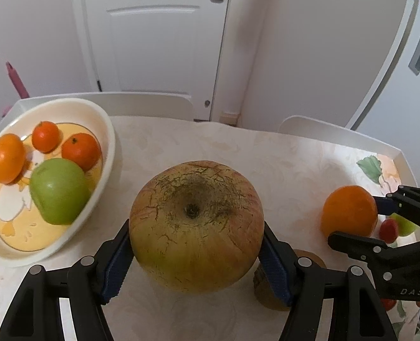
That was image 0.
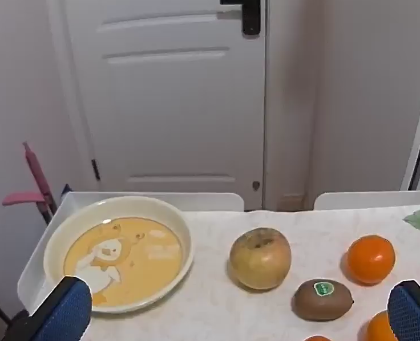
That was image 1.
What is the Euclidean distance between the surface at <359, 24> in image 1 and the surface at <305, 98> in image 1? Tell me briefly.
approx 56.9cm

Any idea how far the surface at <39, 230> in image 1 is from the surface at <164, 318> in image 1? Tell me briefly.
Best guess: 96.7cm.

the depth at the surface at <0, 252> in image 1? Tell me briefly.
91.2cm or so.

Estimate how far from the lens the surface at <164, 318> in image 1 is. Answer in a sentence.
It's 36.8cm away.

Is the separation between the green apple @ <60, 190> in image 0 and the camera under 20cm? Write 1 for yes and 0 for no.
1

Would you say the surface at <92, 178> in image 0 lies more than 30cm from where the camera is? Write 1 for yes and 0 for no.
0

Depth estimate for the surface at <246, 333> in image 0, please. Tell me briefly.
Close to 10.7cm.

